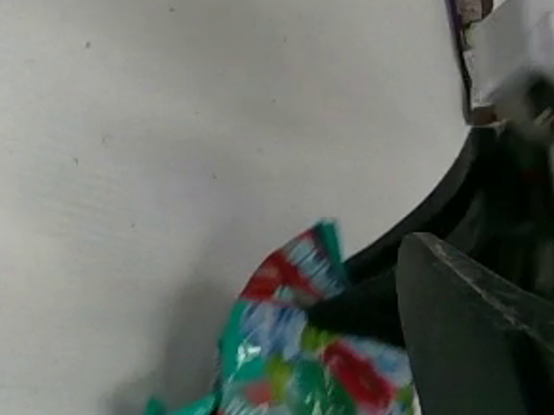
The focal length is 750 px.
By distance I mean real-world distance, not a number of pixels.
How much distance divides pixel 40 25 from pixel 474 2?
0.344 m

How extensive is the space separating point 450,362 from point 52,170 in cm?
24.2

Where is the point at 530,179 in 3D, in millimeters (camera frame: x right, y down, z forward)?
(92, -10, 281)

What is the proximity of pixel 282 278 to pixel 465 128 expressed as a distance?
0.264 metres

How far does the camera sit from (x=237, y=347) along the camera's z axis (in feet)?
1.113

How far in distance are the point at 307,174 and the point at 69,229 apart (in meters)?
0.158

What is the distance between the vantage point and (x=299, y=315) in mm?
354

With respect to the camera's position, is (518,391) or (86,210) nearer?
(518,391)

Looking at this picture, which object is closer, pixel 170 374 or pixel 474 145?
pixel 474 145

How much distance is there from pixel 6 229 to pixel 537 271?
210 millimetres

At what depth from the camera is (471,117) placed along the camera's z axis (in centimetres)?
56.6

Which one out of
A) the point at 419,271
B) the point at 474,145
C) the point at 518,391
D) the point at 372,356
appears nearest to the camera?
the point at 518,391

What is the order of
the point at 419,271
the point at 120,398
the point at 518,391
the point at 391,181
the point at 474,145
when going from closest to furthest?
the point at 518,391
the point at 419,271
the point at 474,145
the point at 120,398
the point at 391,181

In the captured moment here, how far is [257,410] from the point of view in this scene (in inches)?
13.33

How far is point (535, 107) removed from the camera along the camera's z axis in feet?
0.826

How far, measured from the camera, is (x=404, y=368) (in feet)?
1.213

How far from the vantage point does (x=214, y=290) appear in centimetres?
38.3

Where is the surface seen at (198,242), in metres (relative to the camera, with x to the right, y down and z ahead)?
(-0.040, 0.018, 0.378)

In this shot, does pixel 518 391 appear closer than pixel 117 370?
Yes

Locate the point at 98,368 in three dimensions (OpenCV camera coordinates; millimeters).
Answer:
(-80, 72, 332)

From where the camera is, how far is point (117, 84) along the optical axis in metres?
0.350

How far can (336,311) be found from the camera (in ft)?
1.142

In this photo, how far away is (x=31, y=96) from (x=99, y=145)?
0.040m
